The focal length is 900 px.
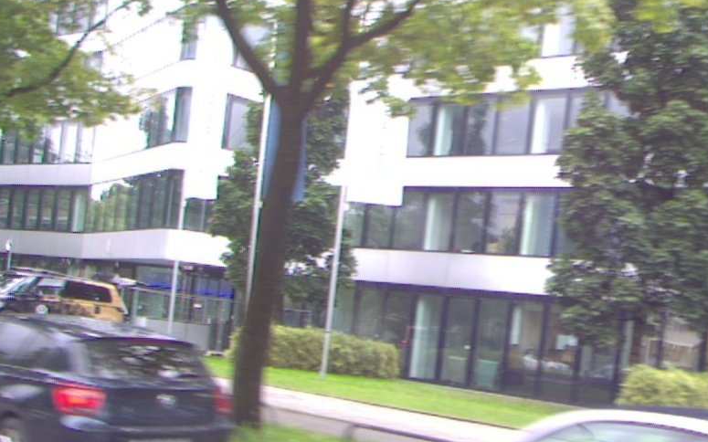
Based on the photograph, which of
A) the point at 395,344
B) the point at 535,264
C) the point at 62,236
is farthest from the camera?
the point at 62,236

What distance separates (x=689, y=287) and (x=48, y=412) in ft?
53.1

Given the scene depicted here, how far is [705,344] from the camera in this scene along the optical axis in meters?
24.5

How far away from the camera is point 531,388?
93.9 feet

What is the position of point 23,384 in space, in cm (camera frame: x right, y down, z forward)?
(-262, 131, 799)

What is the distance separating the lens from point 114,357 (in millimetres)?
9245

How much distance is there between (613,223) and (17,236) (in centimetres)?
3775

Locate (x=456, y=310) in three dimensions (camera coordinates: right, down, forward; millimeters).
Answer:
(3812, 3132, 34011)

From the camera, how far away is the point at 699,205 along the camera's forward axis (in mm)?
19699

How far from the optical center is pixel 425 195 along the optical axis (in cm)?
3301

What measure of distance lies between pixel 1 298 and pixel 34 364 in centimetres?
2146

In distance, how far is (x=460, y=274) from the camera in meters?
31.1

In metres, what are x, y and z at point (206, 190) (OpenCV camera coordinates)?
(-4.26, -0.81, 29.52)

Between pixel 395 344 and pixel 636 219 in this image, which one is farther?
pixel 395 344

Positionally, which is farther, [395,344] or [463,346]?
[463,346]

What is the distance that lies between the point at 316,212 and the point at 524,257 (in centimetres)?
673

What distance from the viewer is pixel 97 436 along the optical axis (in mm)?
7620

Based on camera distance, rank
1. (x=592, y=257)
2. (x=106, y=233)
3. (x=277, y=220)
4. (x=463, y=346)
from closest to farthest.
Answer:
(x=277, y=220) < (x=592, y=257) < (x=463, y=346) < (x=106, y=233)

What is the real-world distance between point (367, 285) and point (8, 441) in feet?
86.1

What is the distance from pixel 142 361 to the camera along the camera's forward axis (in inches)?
335

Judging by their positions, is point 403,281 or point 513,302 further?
point 403,281

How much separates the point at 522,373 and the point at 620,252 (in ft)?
30.4

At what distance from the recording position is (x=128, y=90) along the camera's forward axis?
15.9m
